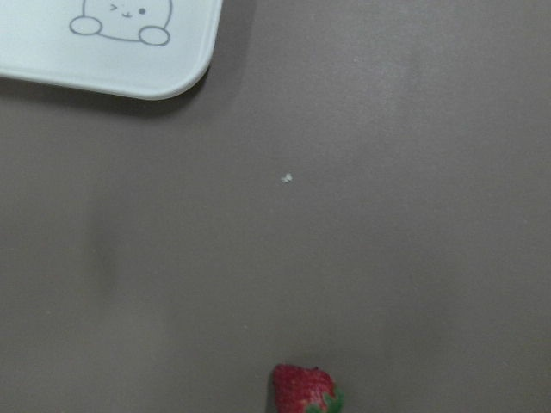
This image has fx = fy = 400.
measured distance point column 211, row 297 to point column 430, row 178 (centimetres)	13.8
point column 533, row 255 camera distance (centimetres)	21.7
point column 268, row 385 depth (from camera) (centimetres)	20.9
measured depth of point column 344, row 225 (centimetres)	22.0
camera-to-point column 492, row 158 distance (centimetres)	22.4
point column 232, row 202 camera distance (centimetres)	22.3
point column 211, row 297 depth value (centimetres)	21.6
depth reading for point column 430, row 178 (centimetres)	22.3
